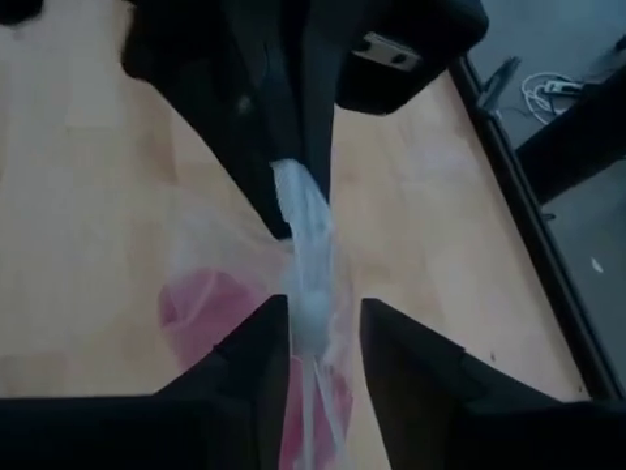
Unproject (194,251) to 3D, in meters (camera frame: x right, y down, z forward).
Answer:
(-0.094, 0.013, 0.332)

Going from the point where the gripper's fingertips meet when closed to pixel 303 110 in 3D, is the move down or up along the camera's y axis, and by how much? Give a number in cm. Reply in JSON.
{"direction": "up", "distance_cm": 5.2}

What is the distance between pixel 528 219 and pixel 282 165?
41.8cm

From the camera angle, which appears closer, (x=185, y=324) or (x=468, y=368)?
(x=468, y=368)

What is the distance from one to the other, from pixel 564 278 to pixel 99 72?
485 mm

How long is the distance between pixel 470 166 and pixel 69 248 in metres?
0.405

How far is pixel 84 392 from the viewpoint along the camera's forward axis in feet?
0.871

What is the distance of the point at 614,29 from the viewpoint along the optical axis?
2.665 meters

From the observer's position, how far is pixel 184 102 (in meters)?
0.129

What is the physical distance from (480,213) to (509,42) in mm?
2193

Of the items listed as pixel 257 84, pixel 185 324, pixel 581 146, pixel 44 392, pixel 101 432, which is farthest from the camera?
pixel 581 146

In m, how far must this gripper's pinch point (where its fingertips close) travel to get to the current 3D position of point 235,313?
0.225

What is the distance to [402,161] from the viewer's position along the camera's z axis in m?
0.449

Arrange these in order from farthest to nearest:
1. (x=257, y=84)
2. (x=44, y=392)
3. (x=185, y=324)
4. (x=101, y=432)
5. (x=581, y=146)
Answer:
(x=581, y=146) > (x=185, y=324) > (x=44, y=392) > (x=257, y=84) > (x=101, y=432)

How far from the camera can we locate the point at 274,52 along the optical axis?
0.110 metres

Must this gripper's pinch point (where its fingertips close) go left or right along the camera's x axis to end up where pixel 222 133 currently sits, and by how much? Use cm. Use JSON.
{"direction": "left", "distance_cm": 3.0}

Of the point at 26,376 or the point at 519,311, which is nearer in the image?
the point at 26,376

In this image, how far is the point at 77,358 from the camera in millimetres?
273

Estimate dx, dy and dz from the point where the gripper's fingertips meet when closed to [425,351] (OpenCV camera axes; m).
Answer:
(0.016, 0.001, -0.035)

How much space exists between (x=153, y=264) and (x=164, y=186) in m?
0.070

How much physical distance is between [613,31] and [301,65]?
331.1 centimetres

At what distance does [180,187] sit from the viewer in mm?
352

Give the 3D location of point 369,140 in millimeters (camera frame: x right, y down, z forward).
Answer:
(58, -98, 446)

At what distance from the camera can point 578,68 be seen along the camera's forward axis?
7.644 feet

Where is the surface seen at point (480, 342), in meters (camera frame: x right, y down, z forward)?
(0.148, 0.096, 0.386)

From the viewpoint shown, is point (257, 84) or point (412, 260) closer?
point (257, 84)

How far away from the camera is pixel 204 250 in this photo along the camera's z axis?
13.18 inches
